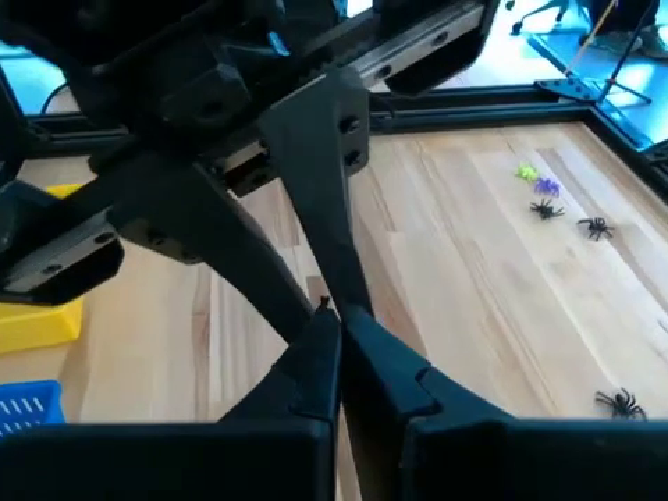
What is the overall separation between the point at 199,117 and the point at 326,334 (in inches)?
2.70

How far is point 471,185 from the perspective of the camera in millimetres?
527

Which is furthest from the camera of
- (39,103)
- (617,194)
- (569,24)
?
(569,24)

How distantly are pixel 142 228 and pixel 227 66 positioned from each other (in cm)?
4.8

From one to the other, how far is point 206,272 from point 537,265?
0.316 metres

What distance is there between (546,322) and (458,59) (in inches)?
12.11

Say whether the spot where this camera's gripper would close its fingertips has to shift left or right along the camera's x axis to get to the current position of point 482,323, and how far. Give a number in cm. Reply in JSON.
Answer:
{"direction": "right", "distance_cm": 12.4}

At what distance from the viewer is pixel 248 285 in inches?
4.77

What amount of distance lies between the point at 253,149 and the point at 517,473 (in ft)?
0.394

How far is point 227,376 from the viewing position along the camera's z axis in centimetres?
34.8

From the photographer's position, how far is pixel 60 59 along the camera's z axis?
0.101 metres

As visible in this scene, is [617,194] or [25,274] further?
[617,194]

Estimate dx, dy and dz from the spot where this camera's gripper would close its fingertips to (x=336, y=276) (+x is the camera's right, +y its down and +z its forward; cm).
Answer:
(-0.2, -1.2, 1.0)

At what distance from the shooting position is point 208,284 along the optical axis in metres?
0.408

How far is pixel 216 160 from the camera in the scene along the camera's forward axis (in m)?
0.133

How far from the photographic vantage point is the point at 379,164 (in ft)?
1.791

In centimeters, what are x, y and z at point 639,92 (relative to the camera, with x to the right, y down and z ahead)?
(169.2, -87.9, 262.7)

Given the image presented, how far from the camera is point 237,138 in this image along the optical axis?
13.1 centimetres

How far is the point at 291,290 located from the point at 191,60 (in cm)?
6.4

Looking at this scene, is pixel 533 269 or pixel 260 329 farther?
pixel 533 269

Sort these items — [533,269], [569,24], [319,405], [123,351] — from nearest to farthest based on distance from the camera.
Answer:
[319,405] < [123,351] < [533,269] < [569,24]

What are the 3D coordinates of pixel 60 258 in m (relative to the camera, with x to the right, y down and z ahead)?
(-0.083, 0.002, 0.131)

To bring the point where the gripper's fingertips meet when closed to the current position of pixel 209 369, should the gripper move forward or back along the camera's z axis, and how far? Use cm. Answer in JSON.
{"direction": "forward", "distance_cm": 24.1}

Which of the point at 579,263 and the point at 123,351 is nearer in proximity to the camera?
the point at 123,351

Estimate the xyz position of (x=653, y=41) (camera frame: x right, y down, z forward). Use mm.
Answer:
(1963, -1294, 2924)

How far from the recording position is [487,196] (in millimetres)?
514

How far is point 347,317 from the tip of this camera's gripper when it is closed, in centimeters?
1.0
